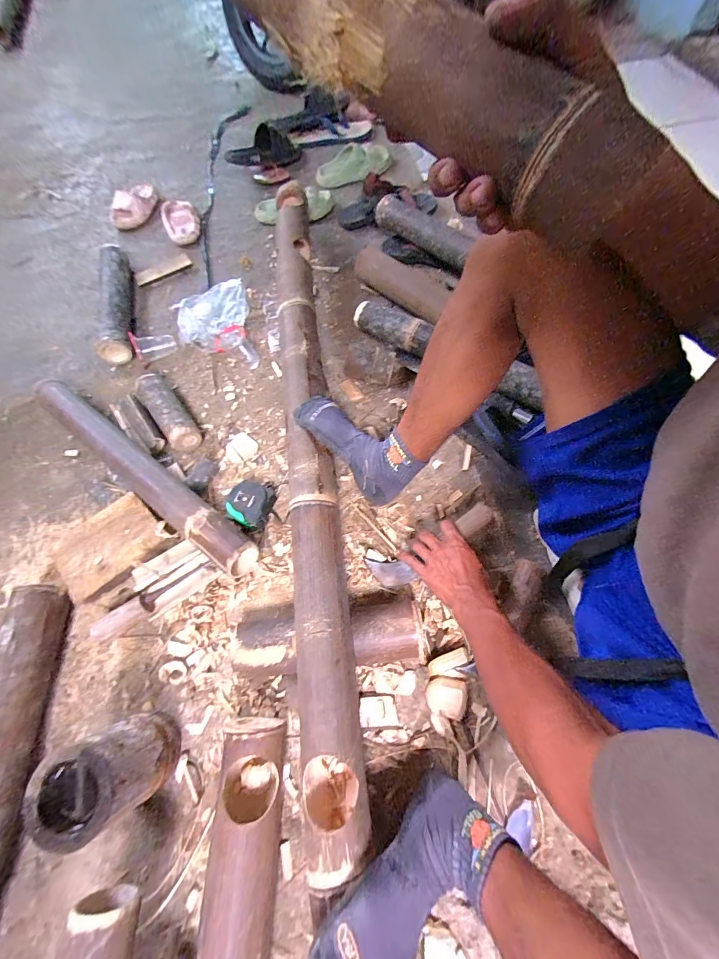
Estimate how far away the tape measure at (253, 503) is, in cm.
65.7
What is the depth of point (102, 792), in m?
0.407
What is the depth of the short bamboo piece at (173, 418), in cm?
74.6
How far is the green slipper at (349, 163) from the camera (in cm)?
106.1
